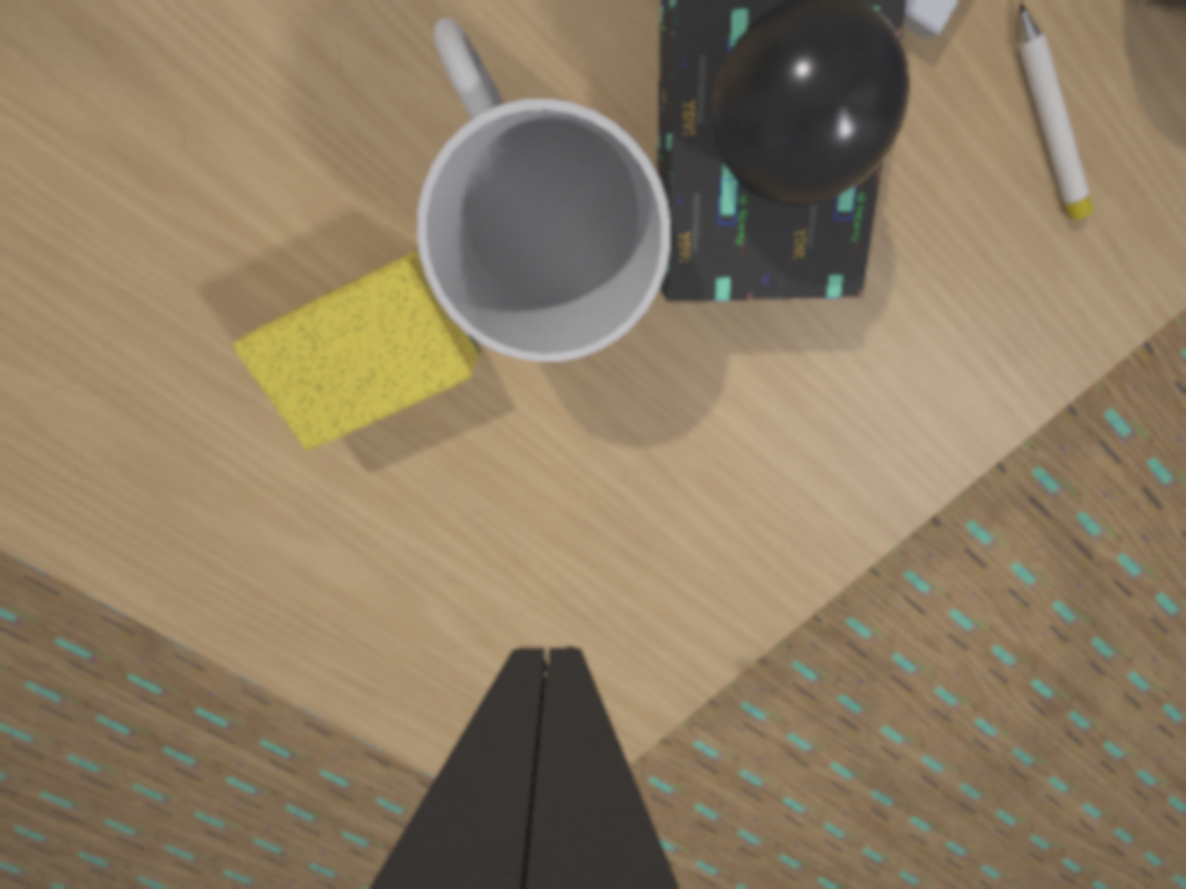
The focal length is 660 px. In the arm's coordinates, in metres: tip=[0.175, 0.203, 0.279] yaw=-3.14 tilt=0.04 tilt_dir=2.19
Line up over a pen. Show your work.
Pen: at (1052, 116)
Going straight down, the gripper lands at: (561, 346)
Error right in the image ≈ 0.230 m
Error up in the image ≈ 0.108 m
Image right, in the arm's axes = (cos(yaw), sin(yaw)) = (cos(-3.14), sin(-3.14)) = (-1.000, -0.002)
Image up, in the arm's axes = (-sin(yaw), cos(yaw)) = (0.002, -1.000)
Move = error right · image right + error up · image up = 0.230 · (-1.000, -0.002) + 0.108 · (0.002, -1.000) = (-0.230, -0.108) m
New position = tip + move = (0.175, 0.203) + (-0.230, -0.108) = (-0.055, 0.095) m
Distance to move = √((-0.230)² + (-0.108)²) = 0.254 m
Lined up before the move (within 0.02 m)? 0.254 ≥ 0.02, so no
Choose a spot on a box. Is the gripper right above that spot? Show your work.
Box: at (719, 214)
Going straight down, the gripper lands at: (561, 346)
Error right in the image ≈ 0.069 m
Error up in the image ≈ 0.071 m
Image right, in the arm's axes = (cos(yaw), sin(yaw)) = (cos(-3.14), sin(-3.14)) = (-1.000, -0.002)
Image up, in the arm's axes = (-sin(yaw), cos(yaw)) = (0.002, -1.000)
Move = error right · image right + error up · image up = 0.069 · (-1.000, -0.002) + 0.071 · (0.002, -1.000) = (-0.069, -0.071) m
New position = tip + move = (0.175, 0.203) + (-0.069, -0.071) = (0.106, 0.132) m
Distance to move = √((-0.069)² + (-0.071)²) = 0.099 m
Lined up (within 0.02 m)? 0.099 ≥ 0.02, so no
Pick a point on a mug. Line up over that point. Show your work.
Mug: at (538, 221)
Going straight down, the gripper lands at: (561, 346)
Error right in the image ≈ -0.010 m
Error up in the image ≈ 0.065 m
Image right, in the arm's axes = (cos(yaw), sin(yaw)) = (cos(-3.14), sin(-3.14)) = (-1.000, -0.002)
Image up, in the arm's axes = (-sin(yaw), cos(yaw)) = (0.002, -1.000)
Move = error right · image right + error up · image up = -0.010 · (-1.000, -0.002) + 0.065 · (0.002, -1.000) = (0.010, -0.065) m
New position = tip + move = (0.175, 0.203) + (0.010, -0.065) = (0.185, 0.138) m
Distance to move = √(0.010² + (-0.065)²) = 0.066 m
Lined up before the move (within 0.02 m)? 0.066 ≥ 0.02, so no
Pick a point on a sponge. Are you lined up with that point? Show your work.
Sponge: at (360, 353)
Going straight down, the gripper lands at: (561, 346)
Error right in the image ≈ -0.094 m
Error up in the image ≈ 0.010 m
Image right, in the arm's axes = (cos(yaw), sin(yaw)) = (cos(-3.14), sin(-3.14)) = (-1.000, -0.002)
Image up, in the arm's axes = (-sin(yaw), cos(yaw)) = (0.002, -1.000)
Move = error right · image right + error up · image up = -0.094 · (-1.000, -0.002) + 0.010 · (0.002, -1.000) = (0.094, -0.010) m
New position = tip + move = (0.175, 0.203) + (0.094, -0.010) = (0.269, 0.193) m
Distance to move = √(0.094² + (-0.010)²) = 0.095 m
Lined up (within 0.02 m)? 0.095 ≥ 0.02, so no
